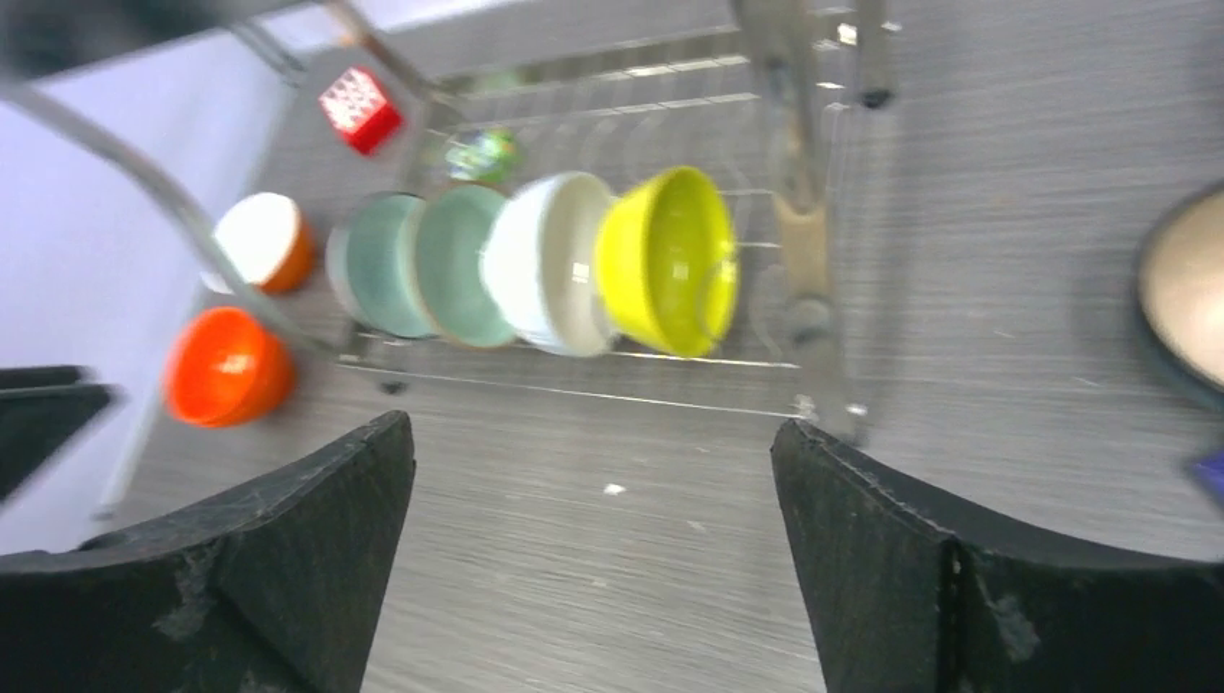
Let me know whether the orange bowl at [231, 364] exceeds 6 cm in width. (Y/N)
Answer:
Y
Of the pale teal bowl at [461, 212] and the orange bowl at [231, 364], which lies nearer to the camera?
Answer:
the pale teal bowl
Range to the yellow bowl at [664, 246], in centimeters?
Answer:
approx. 37.1 cm
